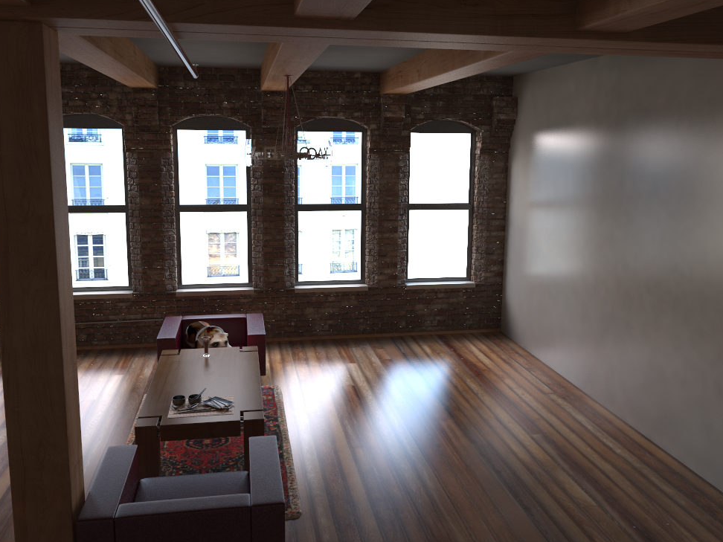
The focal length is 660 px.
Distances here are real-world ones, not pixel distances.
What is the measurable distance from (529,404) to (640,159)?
8.37 ft

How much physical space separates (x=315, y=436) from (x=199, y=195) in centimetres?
373

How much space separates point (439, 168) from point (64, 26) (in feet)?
19.8

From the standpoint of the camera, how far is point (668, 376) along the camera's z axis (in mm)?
5529

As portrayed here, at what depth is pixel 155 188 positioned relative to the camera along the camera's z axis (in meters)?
7.87

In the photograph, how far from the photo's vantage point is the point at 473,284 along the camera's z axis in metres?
8.85

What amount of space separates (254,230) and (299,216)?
2.00ft

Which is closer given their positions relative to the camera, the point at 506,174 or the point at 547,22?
the point at 547,22

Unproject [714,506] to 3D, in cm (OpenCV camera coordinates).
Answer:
(251, 168, 477)

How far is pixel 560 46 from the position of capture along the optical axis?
3.69 meters

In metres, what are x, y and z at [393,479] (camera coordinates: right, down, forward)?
(0.25, 1.59, 5.08)

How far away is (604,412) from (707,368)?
149 cm

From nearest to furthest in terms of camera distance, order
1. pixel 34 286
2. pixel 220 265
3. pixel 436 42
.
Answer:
1. pixel 34 286
2. pixel 436 42
3. pixel 220 265

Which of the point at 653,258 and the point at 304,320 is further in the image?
the point at 304,320

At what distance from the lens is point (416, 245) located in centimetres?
878

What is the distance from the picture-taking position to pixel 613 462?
5403 millimetres

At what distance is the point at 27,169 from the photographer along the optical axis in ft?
10.4

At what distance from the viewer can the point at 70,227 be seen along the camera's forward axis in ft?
26.1

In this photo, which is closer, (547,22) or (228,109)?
(547,22)

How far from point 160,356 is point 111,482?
242cm

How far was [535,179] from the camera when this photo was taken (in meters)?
7.83

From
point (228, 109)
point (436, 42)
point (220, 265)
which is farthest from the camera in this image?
point (220, 265)

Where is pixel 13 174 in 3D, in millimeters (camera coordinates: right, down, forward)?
(-1680, -467, 3162)
